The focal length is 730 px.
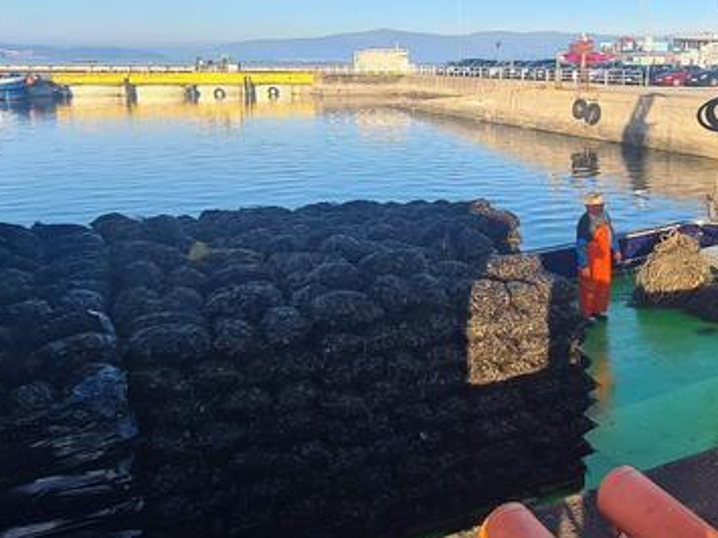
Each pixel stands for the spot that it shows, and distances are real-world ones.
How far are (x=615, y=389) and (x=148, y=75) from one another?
5721cm

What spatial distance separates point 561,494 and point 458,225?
283 centimetres

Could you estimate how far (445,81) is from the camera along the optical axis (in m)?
52.6

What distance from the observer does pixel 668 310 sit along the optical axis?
28.3 feet

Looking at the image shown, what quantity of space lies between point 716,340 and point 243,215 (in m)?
5.40

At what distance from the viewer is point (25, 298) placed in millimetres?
5519

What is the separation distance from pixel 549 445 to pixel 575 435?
0.21 metres

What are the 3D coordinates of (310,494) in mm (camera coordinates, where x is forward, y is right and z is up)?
(4543, -238, -1294)

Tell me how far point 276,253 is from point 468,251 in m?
1.63

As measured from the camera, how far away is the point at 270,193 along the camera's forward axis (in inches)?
825

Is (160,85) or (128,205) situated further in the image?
(160,85)

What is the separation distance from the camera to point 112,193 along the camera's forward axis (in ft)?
69.6

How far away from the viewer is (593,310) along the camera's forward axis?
8124mm

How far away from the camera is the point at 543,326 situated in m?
4.70

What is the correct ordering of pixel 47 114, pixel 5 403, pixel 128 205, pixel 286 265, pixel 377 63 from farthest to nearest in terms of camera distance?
pixel 377 63 → pixel 47 114 → pixel 128 205 → pixel 286 265 → pixel 5 403

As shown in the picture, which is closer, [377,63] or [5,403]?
[5,403]

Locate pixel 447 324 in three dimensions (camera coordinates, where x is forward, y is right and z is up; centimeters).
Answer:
(458, 58, -34)

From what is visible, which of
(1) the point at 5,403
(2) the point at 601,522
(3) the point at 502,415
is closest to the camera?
(2) the point at 601,522

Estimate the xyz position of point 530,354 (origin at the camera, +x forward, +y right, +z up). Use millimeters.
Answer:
(4728, 1141, -556)

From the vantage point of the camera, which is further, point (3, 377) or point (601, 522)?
point (3, 377)

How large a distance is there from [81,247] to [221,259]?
168 centimetres

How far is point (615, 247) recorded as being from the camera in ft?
32.6

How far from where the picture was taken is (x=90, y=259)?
6620 millimetres
